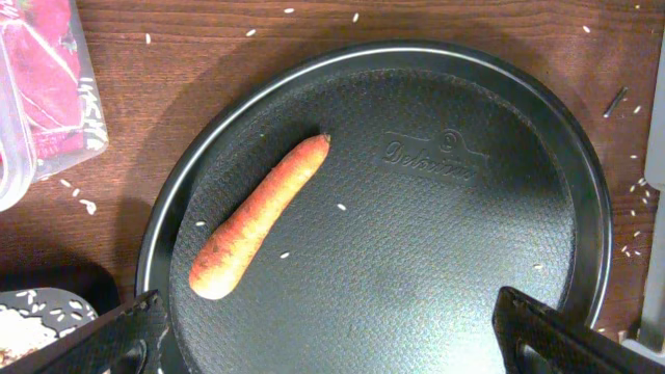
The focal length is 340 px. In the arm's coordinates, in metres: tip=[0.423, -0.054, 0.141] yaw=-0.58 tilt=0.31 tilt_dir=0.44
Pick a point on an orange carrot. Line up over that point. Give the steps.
Orange carrot: at (260, 212)
Going straight down, the gripper lands at: (297, 197)
Error right in the image ≈ -0.025 m
Error up in the image ≈ -0.006 m
Image right, in the arm's axes = (cos(yaw), sin(yaw)) = (cos(-0.58), sin(-0.58)) = (0.836, -0.548)
Image up, in the arm's axes = (-sin(yaw), cos(yaw)) = (0.548, 0.836)
Move = error right · image right + error up · image up = -0.025 · (0.836, -0.548) + (-0.006) · (0.548, 0.836) = (-0.024, 0.009) m
New position = tip + move = (0.423, -0.054) + (-0.024, 0.009) = (0.399, -0.045) m
Length of the move = √((-0.024)² + 0.009²) = 0.026 m
Lined up to begin with (within 0.02 m)? 0.026 ≥ 0.02, so no
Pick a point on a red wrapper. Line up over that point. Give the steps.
Red wrapper: at (43, 84)
Going straight down, the gripper lands at: (297, 197)
Error right in the image ≈ -0.143 m
Error up in the image ≈ 0.072 m
Image right, in the arm's axes = (cos(yaw), sin(yaw)) = (cos(-0.58), sin(-0.58)) = (0.836, -0.548)
Image up, in the arm's axes = (-sin(yaw), cos(yaw)) = (0.548, 0.836)
Move = error right · image right + error up · image up = -0.143 · (0.836, -0.548) + 0.072 · (0.548, 0.836) = (-0.080, 0.139) m
New position = tip + move = (0.423, -0.054) + (-0.080, 0.139) = (0.343, 0.085) m
Length of the move = √((-0.080)² + 0.139²) = 0.160 m
Lined up to begin with (within 0.02 m)? 0.160 ≥ 0.02, so no
